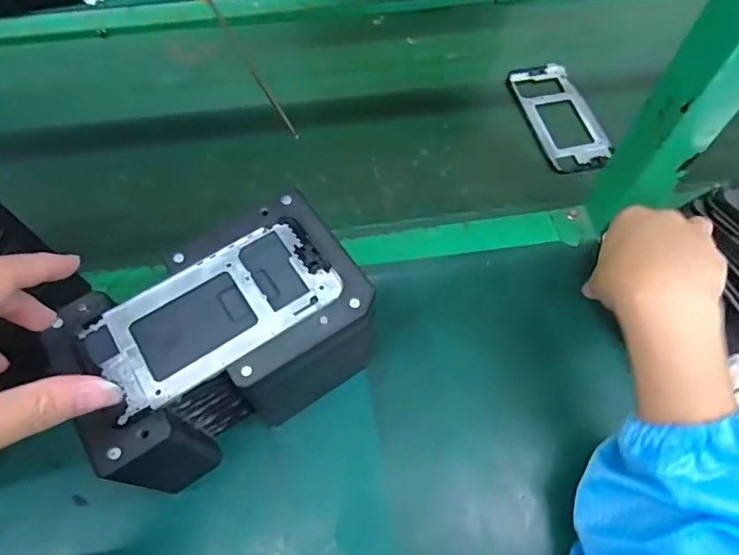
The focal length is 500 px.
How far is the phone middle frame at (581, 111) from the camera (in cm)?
56.8
